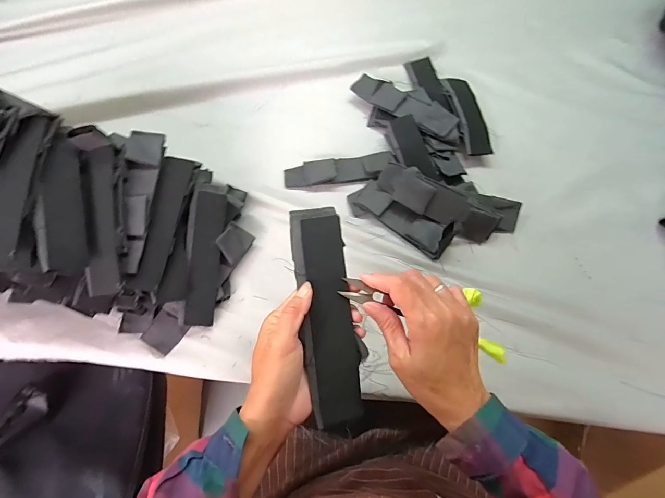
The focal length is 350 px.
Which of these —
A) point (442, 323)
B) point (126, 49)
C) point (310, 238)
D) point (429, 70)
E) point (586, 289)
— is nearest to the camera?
point (442, 323)

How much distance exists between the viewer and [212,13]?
29.45 inches

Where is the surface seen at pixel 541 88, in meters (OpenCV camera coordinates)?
(0.418, -0.321, 0.698)

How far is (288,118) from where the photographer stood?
2.096 feet

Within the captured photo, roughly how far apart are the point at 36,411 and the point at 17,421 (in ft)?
0.101

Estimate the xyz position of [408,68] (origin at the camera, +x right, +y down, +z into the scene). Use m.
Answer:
(0.147, -0.348, 0.673)

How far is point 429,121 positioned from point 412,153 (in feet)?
0.200

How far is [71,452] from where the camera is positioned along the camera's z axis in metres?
0.727

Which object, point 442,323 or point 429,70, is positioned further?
point 429,70

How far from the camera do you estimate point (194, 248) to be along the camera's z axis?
0.478m

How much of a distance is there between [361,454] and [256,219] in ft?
1.192

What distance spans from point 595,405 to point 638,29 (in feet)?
2.295

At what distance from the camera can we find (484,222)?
0.496 m

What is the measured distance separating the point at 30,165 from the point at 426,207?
504 mm

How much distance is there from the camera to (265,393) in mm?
281

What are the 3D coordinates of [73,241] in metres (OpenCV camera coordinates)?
(-0.306, -0.008, 0.412)

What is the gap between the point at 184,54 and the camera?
753 mm

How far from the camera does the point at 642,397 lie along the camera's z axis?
1.366 feet

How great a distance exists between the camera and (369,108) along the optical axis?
62.9cm

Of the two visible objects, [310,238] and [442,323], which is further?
[310,238]

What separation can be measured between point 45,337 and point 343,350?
446 millimetres

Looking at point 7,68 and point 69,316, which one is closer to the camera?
point 69,316

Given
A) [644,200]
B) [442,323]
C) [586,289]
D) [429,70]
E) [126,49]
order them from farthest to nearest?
[126,49], [429,70], [644,200], [586,289], [442,323]
